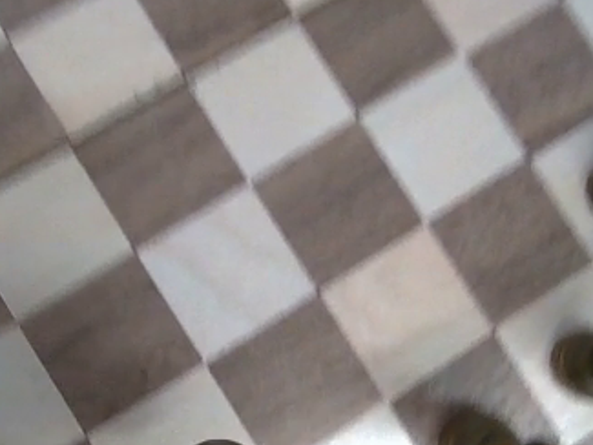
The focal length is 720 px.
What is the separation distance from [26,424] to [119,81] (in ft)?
0.263

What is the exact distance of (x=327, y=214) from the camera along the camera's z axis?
16.8 cm

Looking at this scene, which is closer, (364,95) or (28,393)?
(28,393)

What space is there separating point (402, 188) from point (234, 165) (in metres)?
0.040

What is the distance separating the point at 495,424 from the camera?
0.514ft

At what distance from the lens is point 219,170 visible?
0.165 meters

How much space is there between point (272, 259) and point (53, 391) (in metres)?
0.057

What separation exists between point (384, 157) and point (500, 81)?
3.5 centimetres

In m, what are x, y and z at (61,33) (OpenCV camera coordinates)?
(-0.055, -0.044, 0.165)

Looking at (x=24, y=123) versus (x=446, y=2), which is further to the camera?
(x=446, y=2)

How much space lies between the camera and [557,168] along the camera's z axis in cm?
17.8

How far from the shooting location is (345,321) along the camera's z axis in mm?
165

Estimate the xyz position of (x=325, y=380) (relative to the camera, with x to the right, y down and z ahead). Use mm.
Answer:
(6, 36, 162)

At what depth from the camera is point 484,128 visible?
177 mm

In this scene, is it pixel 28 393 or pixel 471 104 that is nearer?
pixel 28 393

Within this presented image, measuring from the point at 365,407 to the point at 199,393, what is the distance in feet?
0.124

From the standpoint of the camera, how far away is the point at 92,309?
6.14 inches

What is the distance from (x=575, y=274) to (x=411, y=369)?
0.046 metres

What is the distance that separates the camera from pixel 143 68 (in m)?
0.166

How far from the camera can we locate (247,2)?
17.2 centimetres

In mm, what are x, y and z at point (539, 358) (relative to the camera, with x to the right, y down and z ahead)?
(57, 32, 171)
